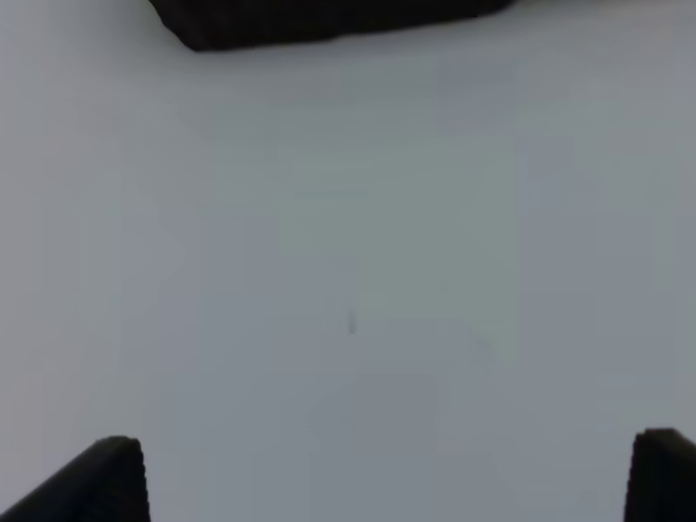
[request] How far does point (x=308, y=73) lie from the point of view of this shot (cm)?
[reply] 47.0 centimetres
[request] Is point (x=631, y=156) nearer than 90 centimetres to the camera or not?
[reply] Yes
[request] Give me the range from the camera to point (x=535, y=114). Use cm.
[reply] 45.9 centimetres
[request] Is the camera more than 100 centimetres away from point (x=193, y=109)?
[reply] No
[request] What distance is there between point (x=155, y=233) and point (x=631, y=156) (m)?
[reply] 0.277 metres
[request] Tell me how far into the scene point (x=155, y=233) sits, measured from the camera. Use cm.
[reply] 41.1 centimetres
